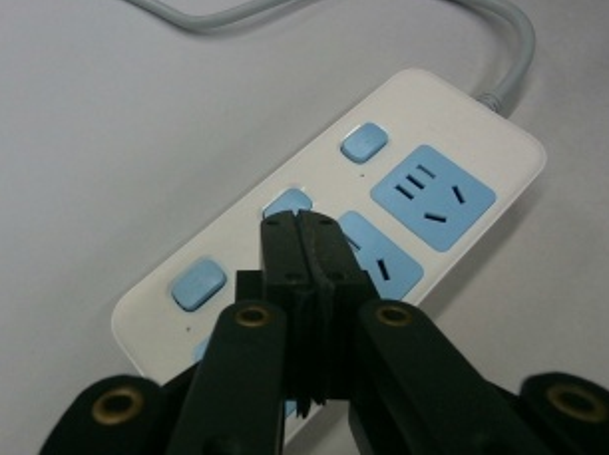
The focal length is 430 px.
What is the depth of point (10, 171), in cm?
21.0
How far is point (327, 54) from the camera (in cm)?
23.6
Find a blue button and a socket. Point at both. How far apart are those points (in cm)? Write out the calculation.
Blue button: at (367, 140), depth ≈ 17.0 cm
Socket: at (428, 191), depth ≈ 16.0 cm
Offset in the image plane ≈ 2.9 cm
Depth offset = 17.0 - 16.0 = 1.0 cm
Straight-line distance = √(offset in the image plane² + depth offset²) = √(2.9² + 1.0²) = 3.1 cm
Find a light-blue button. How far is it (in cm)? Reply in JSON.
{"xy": [297, 195], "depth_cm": 16.3}
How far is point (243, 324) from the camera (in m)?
0.066
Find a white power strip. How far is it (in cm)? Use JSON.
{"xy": [420, 165], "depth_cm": 16.5}
